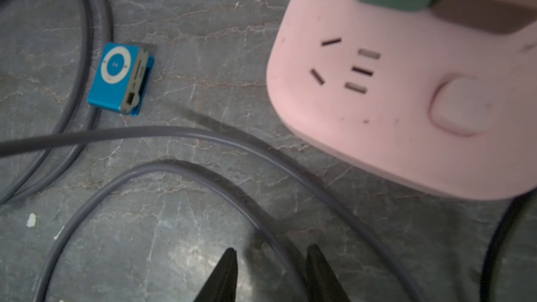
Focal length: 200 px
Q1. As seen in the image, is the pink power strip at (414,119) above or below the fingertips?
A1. above

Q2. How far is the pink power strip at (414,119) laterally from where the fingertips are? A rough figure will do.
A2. right by 48 mm

